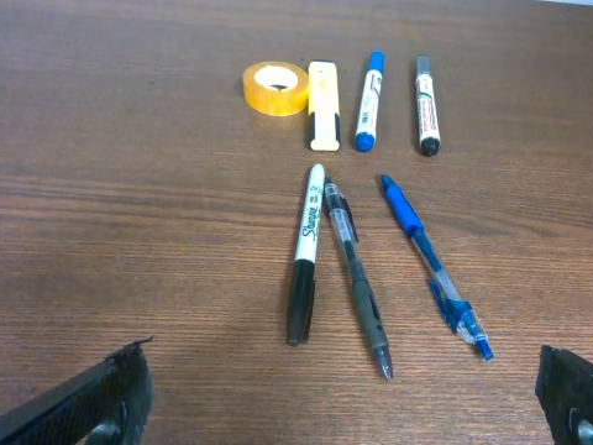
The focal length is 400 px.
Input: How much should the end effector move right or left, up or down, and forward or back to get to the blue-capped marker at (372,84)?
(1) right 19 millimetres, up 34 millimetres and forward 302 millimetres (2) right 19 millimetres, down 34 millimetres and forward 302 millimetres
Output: (1)
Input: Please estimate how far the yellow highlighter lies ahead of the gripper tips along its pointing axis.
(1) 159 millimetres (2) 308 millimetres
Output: (2)
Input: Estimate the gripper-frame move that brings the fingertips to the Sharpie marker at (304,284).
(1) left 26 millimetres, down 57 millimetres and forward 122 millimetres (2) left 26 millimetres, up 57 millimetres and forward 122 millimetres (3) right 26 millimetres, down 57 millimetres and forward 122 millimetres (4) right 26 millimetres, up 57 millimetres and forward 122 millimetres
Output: (1)
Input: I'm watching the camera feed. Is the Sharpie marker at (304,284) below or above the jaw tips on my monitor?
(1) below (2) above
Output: (2)
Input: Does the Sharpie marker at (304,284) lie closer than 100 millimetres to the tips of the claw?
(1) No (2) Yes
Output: (1)
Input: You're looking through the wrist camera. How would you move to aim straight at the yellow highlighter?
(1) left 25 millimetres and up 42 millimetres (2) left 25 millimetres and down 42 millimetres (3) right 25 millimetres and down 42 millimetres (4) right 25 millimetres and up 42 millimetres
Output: (1)
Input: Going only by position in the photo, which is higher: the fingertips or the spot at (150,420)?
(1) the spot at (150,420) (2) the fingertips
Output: (2)
